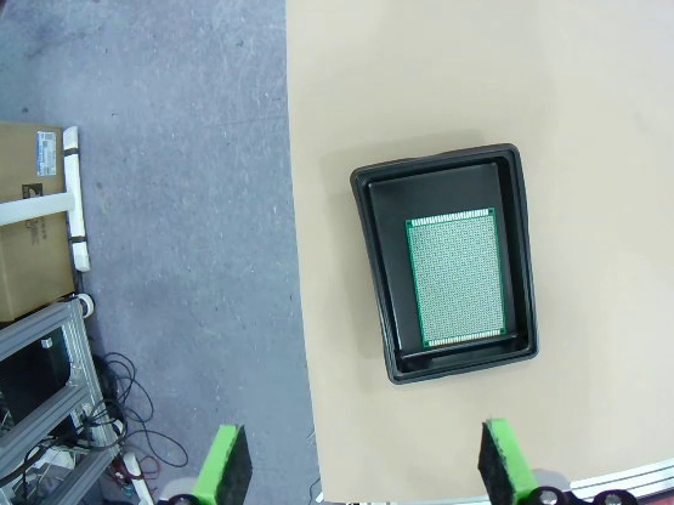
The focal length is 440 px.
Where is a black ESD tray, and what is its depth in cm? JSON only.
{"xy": [459, 181], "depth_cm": 36.0}
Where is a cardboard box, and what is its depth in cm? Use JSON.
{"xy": [28, 255], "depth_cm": 106.0}
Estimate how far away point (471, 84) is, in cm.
34.0
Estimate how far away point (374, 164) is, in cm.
36.2
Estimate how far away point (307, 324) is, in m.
0.404
